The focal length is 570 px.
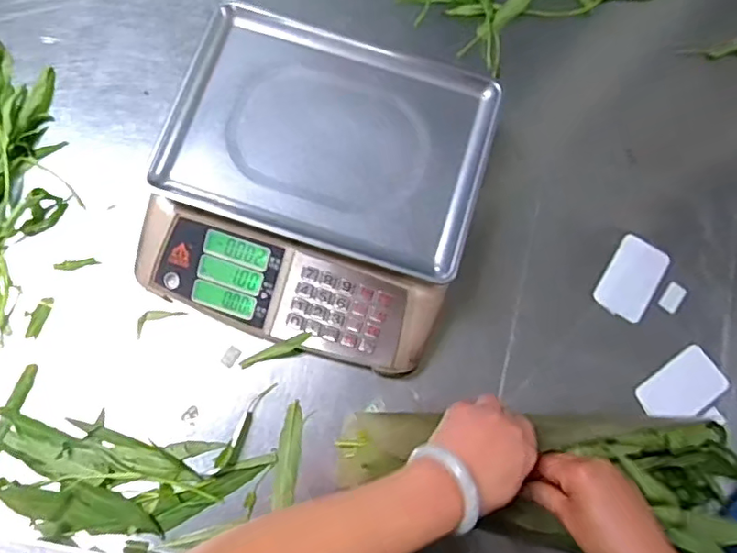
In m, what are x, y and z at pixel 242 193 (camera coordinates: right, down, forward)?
(-0.134, -0.088, 0.590)

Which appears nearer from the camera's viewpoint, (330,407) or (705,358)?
(330,407)

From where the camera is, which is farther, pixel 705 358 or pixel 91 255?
pixel 705 358

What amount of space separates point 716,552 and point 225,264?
0.549 metres

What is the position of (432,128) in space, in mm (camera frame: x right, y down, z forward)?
(68, -163, 630)

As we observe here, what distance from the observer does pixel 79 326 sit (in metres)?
0.639

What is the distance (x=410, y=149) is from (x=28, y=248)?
46.5 centimetres

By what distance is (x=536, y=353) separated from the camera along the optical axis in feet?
2.330

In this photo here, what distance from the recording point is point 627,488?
51.9 centimetres

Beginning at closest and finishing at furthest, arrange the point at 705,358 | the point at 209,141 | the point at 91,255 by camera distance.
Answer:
1. the point at 209,141
2. the point at 91,255
3. the point at 705,358

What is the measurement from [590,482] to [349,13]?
2.022ft

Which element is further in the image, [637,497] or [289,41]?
[289,41]

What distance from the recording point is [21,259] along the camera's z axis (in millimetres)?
646

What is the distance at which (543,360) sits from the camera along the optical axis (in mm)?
709

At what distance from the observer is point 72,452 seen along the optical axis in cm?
60.0

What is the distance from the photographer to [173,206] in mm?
603

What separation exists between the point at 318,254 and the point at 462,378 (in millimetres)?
228

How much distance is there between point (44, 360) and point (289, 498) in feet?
1.041

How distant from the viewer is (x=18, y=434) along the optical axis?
0.600 m

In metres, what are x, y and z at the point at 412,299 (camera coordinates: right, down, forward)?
(0.044, 0.023, 0.620)

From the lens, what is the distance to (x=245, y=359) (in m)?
0.653

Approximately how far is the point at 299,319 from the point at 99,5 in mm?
511

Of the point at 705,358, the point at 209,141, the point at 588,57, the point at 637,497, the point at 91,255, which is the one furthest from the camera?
the point at 588,57
